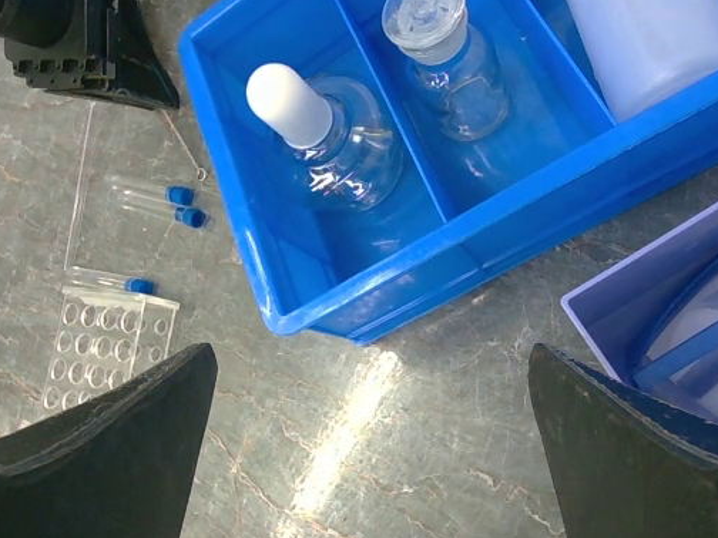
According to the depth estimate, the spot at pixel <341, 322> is 273 mm from the camera.
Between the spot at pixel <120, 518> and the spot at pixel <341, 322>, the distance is 181 mm.
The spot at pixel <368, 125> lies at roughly 293 mm from the camera.
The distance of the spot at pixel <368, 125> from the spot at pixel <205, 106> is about 89 mm.
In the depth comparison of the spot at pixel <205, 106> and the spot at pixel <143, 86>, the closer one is the spot at pixel <205, 106>.
